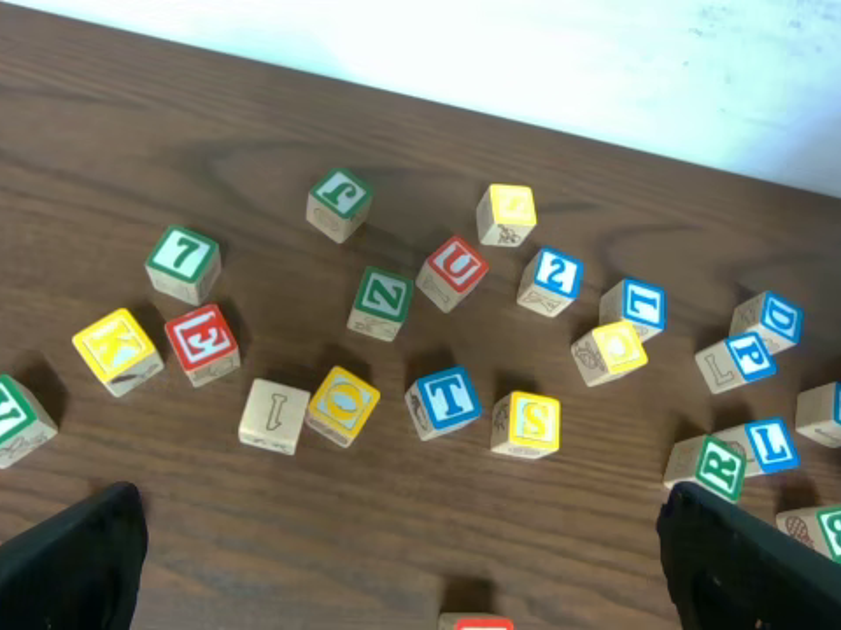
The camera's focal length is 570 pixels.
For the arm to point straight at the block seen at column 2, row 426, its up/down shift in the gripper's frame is 3.5 inches down.
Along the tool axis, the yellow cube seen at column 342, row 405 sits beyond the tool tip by 7.0 inches.
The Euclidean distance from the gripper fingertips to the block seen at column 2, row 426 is 9.7 inches.
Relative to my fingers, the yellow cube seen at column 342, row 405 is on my left.
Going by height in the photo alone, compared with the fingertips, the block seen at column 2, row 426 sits higher.
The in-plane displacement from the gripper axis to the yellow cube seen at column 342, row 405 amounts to 1.1 inches left and 4.0 inches down.
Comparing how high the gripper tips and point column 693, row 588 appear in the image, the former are higher.
